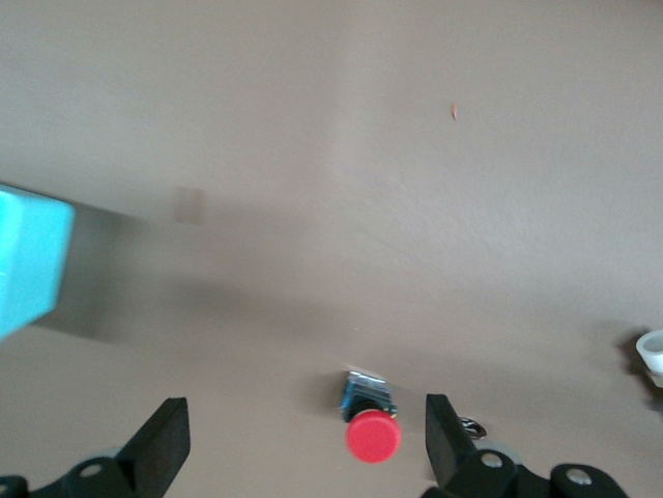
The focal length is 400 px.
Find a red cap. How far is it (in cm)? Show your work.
Location: (374, 431)
Opposite edges: (346, 436), (400, 436)
Size in pixels = 400 - 346 = 54 px
Real size ≈ 3.7 cm
Distance = focal length × real size / size in pixels = 400 × 3.7 / 54 = 27.4 cm
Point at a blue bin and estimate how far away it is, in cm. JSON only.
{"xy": [35, 222], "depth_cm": 28.3}
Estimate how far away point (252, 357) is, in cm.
33.8
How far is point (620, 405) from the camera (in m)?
0.356
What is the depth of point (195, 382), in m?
0.338
